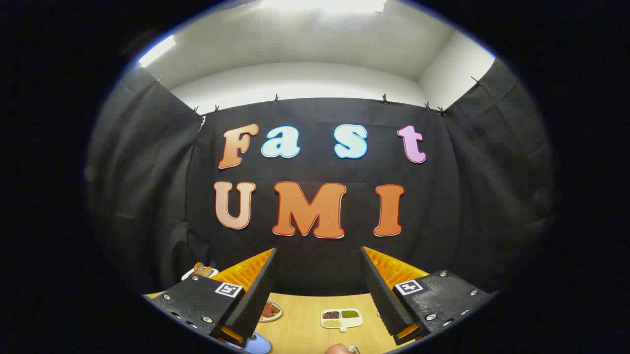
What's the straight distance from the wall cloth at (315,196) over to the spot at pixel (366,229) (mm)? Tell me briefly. Straight-line distance, the wall cloth at (315,196) to the spot at pixel (366,229): 311 millimetres.
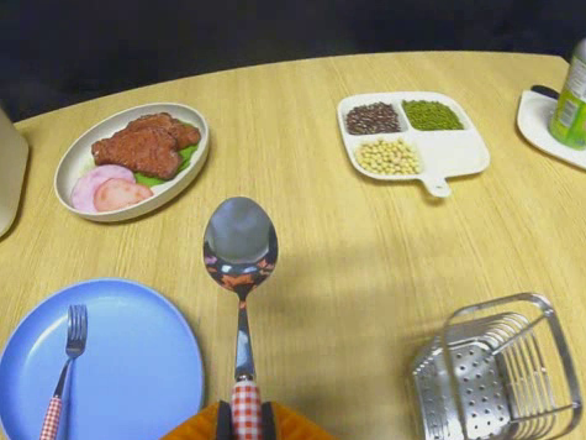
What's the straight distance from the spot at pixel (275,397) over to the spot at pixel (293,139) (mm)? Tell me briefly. Straight-line distance, the spot at pixel (275,397) to the spot at pixel (293,139): 327 millimetres.
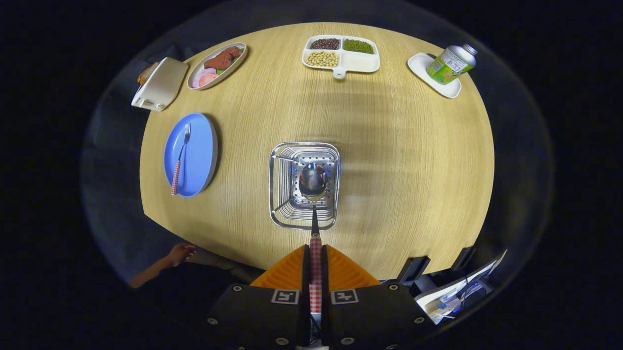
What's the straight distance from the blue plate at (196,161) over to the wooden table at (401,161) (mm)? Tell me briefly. Straight-line distance, the blue plate at (196,161) to the wooden table at (401,161): 414 millimetres.
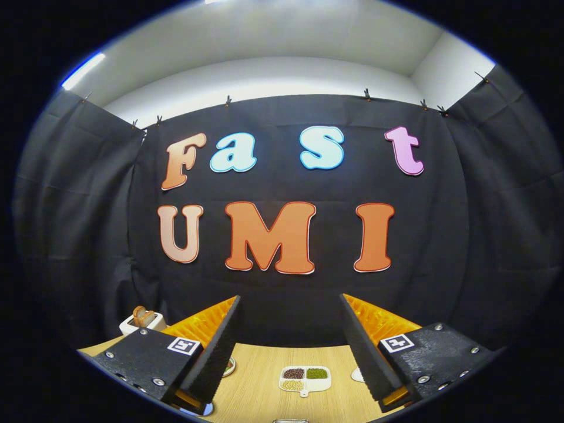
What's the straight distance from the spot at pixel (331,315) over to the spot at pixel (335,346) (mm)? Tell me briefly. Straight-line distance, the spot at pixel (331,315) to the spot at pixel (335,346): 200 millimetres.
